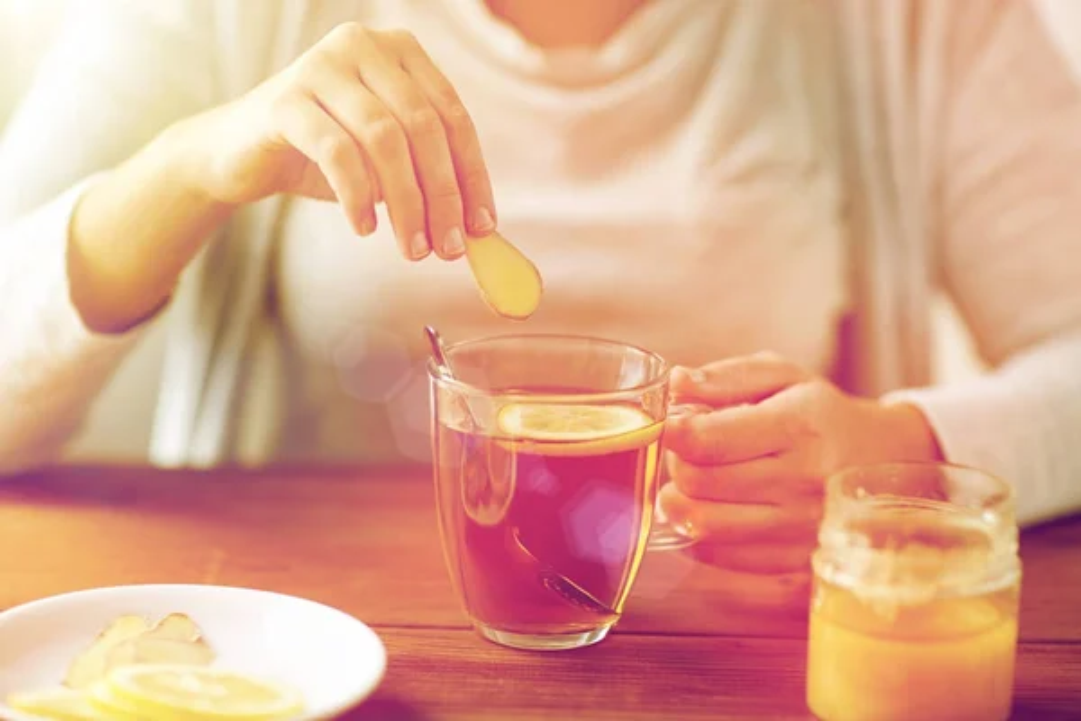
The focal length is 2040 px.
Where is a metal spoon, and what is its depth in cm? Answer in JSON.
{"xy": [543, 568], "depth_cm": 70.6}
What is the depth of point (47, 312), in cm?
90.5
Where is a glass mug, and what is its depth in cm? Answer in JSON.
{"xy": [548, 480], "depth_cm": 69.5}
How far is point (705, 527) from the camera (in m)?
0.771
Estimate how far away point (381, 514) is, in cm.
87.3
